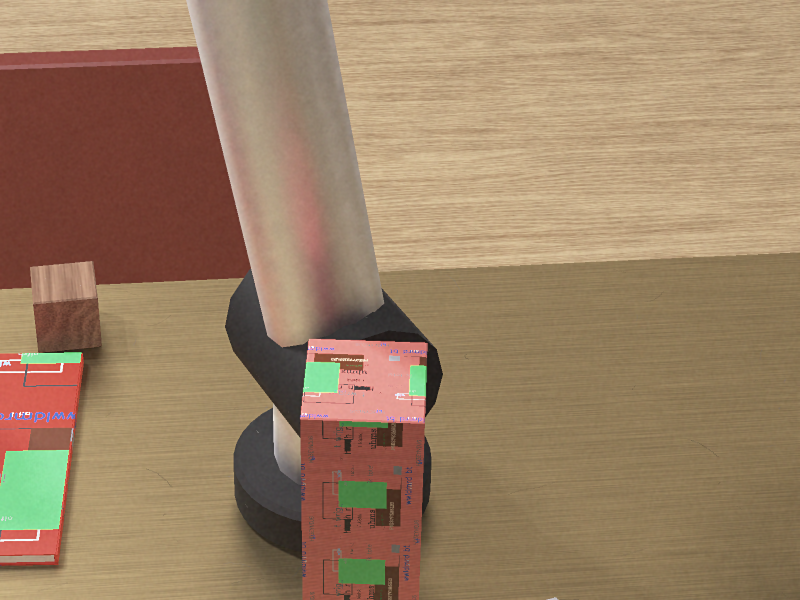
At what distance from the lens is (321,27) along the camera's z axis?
1132 mm

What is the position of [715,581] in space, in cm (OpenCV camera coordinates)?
(20.4, 18.2, 132.5)

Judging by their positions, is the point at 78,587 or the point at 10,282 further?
the point at 10,282

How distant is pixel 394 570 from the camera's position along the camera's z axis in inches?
47.37

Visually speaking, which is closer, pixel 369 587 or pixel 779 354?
pixel 369 587

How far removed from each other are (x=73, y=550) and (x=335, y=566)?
221 millimetres

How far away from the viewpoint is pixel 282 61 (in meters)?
1.123

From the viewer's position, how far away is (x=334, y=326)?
1.252m

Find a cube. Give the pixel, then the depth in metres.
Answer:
(65, 306), 1.481 metres

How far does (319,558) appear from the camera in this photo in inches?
47.21

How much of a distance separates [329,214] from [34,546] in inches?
12.30

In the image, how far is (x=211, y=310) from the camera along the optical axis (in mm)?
1548

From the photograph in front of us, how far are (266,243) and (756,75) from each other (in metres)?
2.503

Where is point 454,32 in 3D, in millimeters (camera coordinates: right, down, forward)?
(98, -481, 3692)

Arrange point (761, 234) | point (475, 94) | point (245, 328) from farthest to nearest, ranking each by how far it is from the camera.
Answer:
point (475, 94) → point (761, 234) → point (245, 328)

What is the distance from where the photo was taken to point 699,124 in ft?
11.335

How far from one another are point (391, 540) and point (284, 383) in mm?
136

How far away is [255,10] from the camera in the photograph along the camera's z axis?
1.098 m
